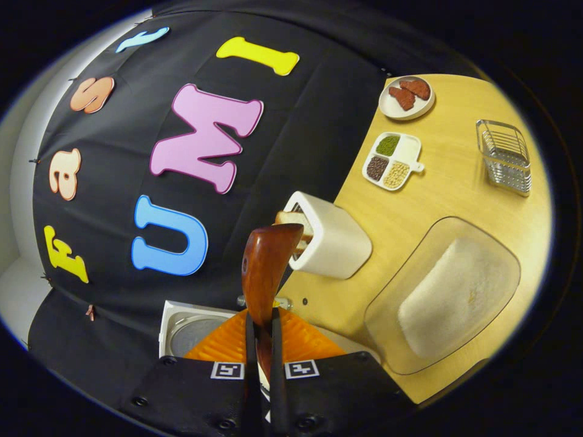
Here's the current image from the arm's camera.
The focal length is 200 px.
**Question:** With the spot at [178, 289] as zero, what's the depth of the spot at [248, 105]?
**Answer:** Just about -0.152 m.

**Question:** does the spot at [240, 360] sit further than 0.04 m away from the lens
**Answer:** Yes

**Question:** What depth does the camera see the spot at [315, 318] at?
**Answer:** 0.504 m from the camera.

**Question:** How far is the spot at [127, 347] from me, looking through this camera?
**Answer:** About 0.560 m.

